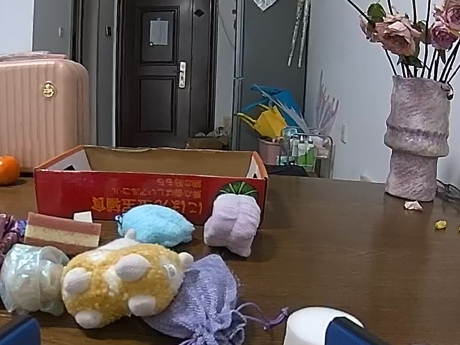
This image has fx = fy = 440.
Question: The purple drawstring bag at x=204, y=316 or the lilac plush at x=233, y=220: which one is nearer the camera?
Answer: The purple drawstring bag is closer to the camera.

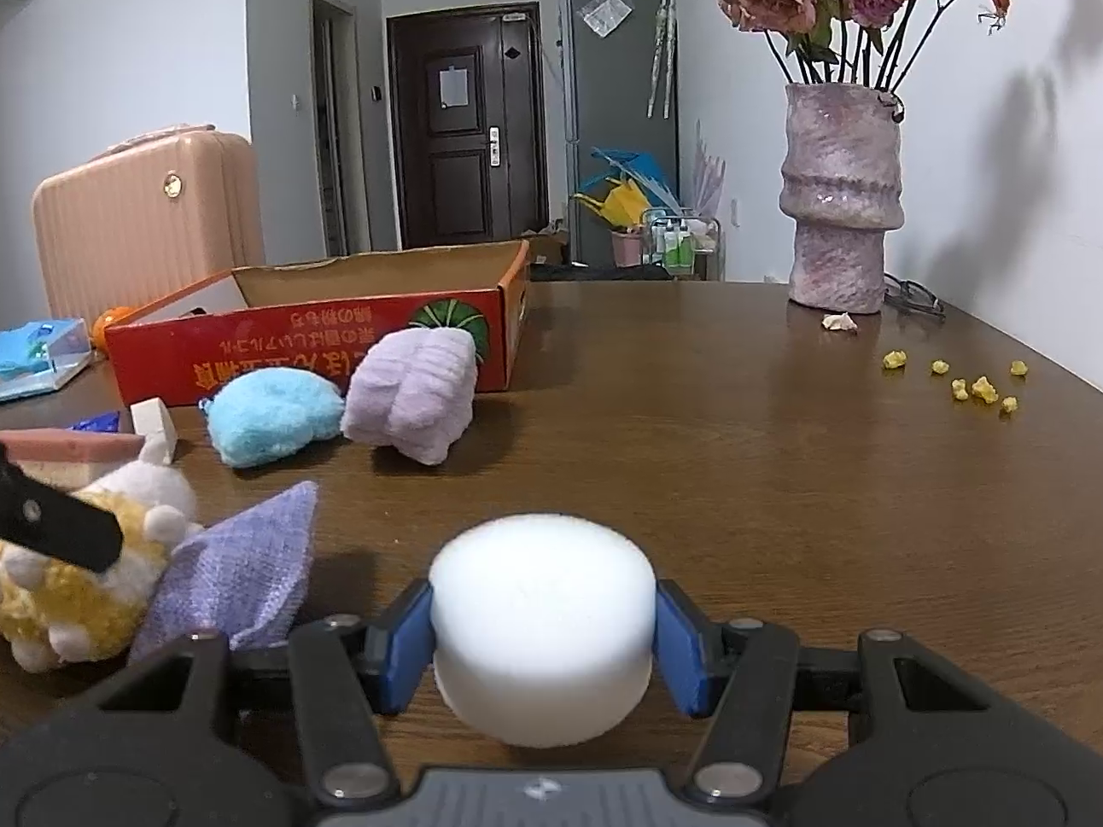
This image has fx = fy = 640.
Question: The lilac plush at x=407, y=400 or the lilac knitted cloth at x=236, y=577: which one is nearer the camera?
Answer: The lilac knitted cloth is closer to the camera.

